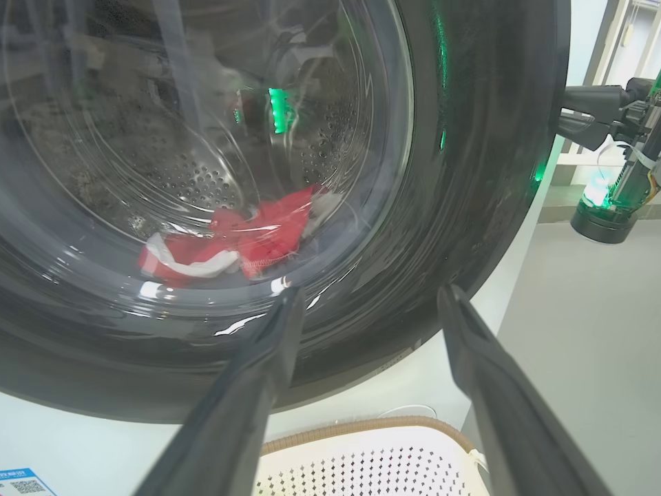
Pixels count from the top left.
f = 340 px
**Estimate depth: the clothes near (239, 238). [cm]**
36 centimeters

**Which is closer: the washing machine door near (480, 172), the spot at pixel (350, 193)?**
The washing machine door near (480, 172)

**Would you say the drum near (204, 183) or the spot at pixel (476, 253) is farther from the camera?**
The drum near (204, 183)

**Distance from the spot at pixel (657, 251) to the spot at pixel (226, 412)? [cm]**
165 centimeters

